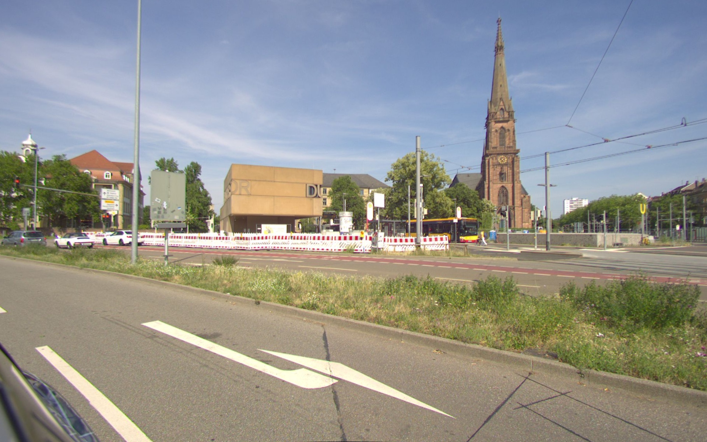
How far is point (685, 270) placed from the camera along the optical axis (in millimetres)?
14120

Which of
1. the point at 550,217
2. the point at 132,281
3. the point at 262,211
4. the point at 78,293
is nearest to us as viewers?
the point at 78,293

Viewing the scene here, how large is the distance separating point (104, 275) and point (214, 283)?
4968mm

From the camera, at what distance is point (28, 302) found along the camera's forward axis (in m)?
7.54

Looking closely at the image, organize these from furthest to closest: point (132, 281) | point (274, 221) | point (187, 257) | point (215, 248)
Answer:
1. point (274, 221)
2. point (215, 248)
3. point (187, 257)
4. point (132, 281)

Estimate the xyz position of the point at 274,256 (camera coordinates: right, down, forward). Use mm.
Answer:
(-4379, 2113, 21945)

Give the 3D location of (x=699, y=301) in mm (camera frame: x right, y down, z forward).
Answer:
(4539, 1026, 4751)

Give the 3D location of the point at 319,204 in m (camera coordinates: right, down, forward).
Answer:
(-2.92, -1.58, 38.09)

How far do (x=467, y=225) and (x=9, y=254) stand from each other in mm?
38041

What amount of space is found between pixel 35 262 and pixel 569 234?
4396 centimetres

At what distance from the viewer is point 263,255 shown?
22.7 metres

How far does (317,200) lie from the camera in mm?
38022

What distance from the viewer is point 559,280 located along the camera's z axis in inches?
441

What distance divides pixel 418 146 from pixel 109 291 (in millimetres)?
18371

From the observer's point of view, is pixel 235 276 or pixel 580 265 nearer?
pixel 235 276

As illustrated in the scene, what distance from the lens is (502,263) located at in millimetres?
16739

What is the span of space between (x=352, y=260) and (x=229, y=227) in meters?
23.9

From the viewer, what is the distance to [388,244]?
875 inches

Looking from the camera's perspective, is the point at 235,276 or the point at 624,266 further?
the point at 624,266

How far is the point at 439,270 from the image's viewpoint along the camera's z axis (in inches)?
545

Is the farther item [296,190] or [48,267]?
[296,190]

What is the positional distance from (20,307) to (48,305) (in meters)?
0.45

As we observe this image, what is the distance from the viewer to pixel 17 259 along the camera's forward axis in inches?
705
